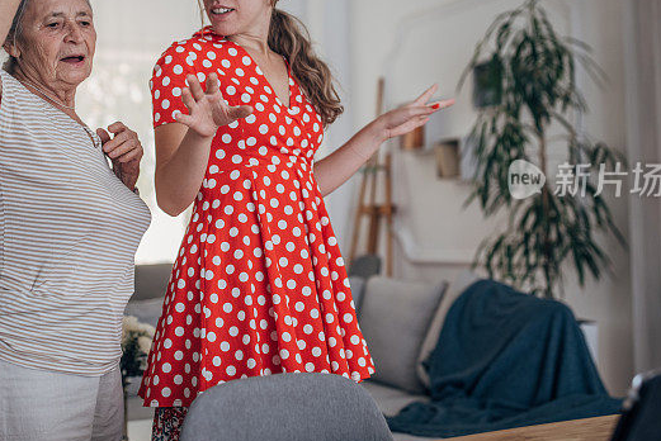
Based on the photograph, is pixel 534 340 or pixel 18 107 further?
pixel 534 340

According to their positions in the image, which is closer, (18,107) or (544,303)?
(18,107)

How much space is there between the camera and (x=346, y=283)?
149 centimetres

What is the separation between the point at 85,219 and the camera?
115 centimetres

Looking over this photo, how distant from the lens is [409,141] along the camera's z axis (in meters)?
5.05

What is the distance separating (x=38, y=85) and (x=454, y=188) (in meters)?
3.69

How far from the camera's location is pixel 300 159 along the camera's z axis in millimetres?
1468

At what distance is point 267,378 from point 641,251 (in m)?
2.68

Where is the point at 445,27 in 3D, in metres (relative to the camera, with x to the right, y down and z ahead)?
(0.68, -1.15, 4.80)

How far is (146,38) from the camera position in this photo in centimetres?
541

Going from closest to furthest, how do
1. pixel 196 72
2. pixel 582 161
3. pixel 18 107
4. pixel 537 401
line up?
1. pixel 18 107
2. pixel 196 72
3. pixel 537 401
4. pixel 582 161

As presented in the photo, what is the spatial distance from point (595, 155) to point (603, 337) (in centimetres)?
90

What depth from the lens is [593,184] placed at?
12.2ft

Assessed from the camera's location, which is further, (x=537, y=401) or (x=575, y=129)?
(x=575, y=129)

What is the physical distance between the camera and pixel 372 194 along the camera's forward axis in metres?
5.34

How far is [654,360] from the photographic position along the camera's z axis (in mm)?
3474

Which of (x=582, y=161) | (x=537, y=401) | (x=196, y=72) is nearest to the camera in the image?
(x=196, y=72)

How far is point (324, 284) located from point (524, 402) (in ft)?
6.22

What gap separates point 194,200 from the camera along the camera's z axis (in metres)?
1.42

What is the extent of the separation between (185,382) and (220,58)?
55 centimetres

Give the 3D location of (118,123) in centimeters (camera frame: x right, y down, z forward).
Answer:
(-36, -17, 137)

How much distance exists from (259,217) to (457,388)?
215cm

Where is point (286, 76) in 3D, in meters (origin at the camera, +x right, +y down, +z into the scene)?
(-0.08, -0.27, 1.51)
